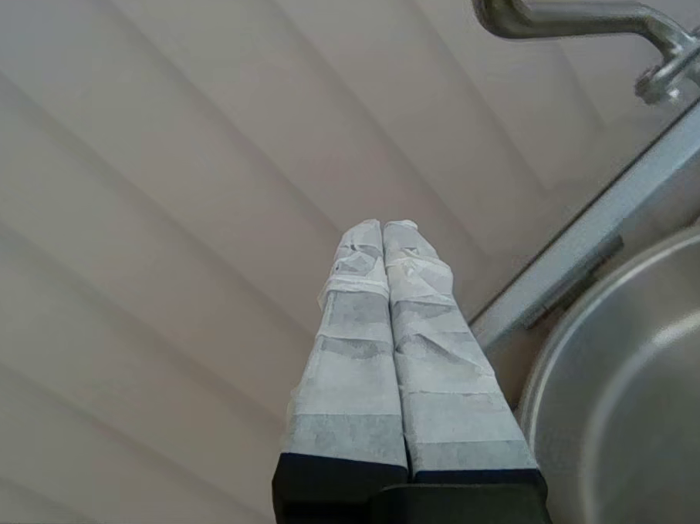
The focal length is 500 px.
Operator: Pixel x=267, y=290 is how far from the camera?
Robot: 376 millimetres
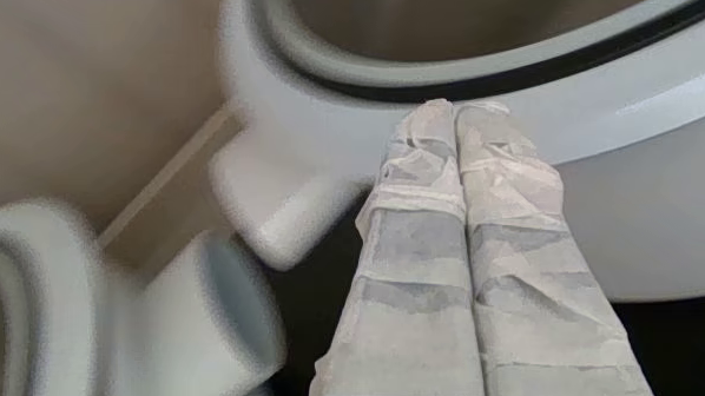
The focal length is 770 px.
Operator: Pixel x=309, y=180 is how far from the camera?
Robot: 295 millimetres
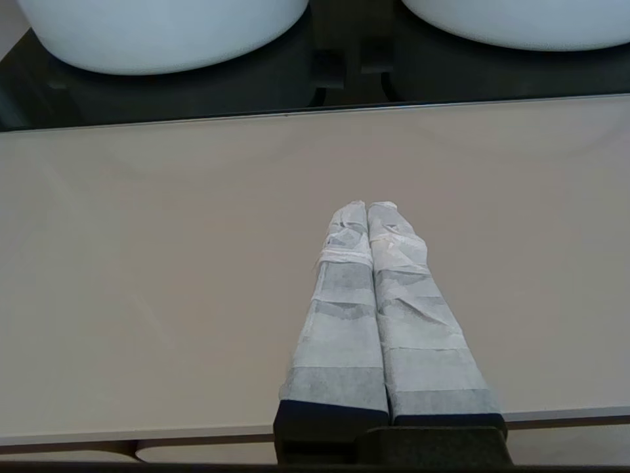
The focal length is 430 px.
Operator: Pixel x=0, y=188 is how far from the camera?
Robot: 356 millimetres
